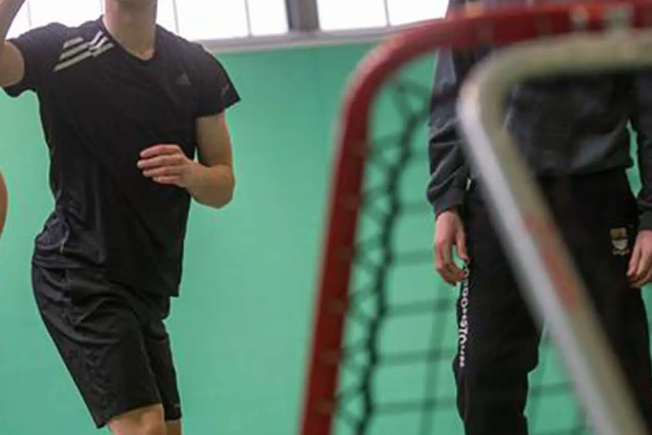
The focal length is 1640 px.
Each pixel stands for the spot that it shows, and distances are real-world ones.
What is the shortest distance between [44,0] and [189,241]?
2.09 m

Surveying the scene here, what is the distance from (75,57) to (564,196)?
1.23 metres

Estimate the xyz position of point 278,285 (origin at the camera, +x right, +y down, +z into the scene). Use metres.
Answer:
(-0.30, 0.43, 10.44)

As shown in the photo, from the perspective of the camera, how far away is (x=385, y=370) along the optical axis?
33.1 ft

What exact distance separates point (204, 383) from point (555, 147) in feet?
22.8

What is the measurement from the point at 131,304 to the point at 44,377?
6377 mm

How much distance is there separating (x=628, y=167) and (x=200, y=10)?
8.23 m

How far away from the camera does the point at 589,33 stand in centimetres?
179

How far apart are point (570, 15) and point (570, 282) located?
40cm

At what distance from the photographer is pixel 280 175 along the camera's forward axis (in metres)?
10.6

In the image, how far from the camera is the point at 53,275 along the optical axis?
3.82 meters

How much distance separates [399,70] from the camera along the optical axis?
5.58 feet

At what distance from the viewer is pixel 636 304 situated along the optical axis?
344cm

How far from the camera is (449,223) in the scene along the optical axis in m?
3.50

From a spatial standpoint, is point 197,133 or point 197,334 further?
point 197,334

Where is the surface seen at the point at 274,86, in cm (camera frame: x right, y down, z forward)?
(-34, -85, 1070)

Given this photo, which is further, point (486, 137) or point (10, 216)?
point (10, 216)

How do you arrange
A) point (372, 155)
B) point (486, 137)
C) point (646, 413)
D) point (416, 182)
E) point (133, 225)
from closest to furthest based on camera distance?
1. point (486, 137)
2. point (372, 155)
3. point (646, 413)
4. point (133, 225)
5. point (416, 182)

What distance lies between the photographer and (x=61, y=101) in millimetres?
3845

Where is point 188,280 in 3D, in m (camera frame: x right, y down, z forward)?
(-0.87, 0.40, 10.31)

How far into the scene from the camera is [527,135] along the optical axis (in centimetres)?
342

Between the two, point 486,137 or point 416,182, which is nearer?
point 486,137

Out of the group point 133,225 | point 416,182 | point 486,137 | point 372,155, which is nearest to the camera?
point 486,137
